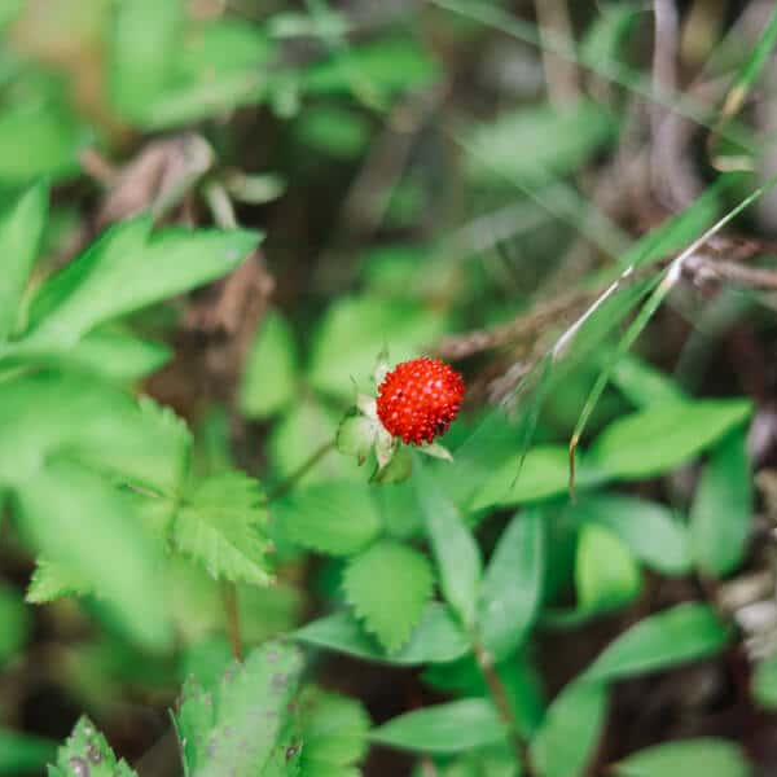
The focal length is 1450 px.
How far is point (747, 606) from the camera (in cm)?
22.5
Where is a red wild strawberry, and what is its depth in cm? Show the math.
Position in the image: (420, 399)
Edges: (387, 430), (453, 369)
Size in the image = √((453 - 387)² + (430 - 369)²) = 90 px
Real size ≈ 1.1 cm
Distance = focal length × real size / size in the image = 1450 × 1.1 / 90 = 17.7 cm
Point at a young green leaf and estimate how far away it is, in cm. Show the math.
Position in the image: (128, 279)
Edges: (14, 346), (253, 232)
Size in the image = √((253 - 14)² + (346 - 232)²) = 265 px
Real size ≈ 3.4 cm
Distance = focal length × real size / size in the image = 1450 × 3.4 / 265 = 18.6 cm
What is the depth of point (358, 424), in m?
0.190
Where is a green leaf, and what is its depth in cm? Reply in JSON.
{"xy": [70, 484], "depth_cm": 17.0}
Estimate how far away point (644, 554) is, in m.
0.225
